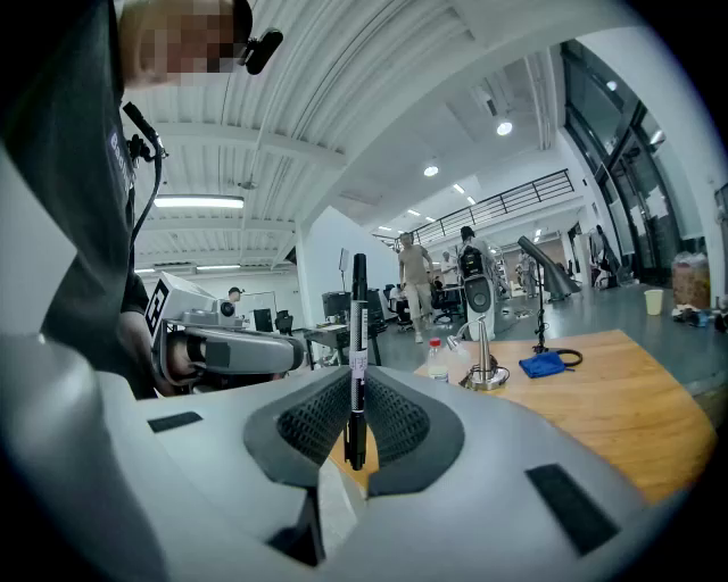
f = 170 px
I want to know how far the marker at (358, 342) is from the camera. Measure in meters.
The camera is 0.10m from the marker at (358, 342).
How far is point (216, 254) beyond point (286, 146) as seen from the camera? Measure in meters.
Point (216, 254) is 1.90m farther back.
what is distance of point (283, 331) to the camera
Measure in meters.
Its depth is about 3.41m.
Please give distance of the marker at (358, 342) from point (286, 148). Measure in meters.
I get 1.99m.
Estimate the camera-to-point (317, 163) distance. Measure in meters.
Around 1.63m.
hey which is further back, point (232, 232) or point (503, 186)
Point (503, 186) is more distant.
